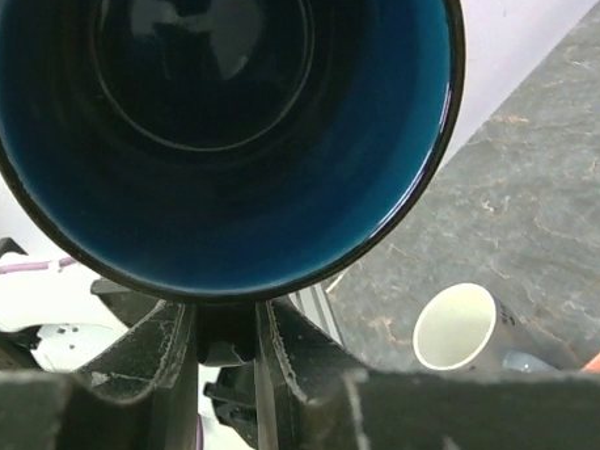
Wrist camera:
Are you pointing at the blue mug at (219, 74) closely enough that the miss is under 2.5 centimeters?
no

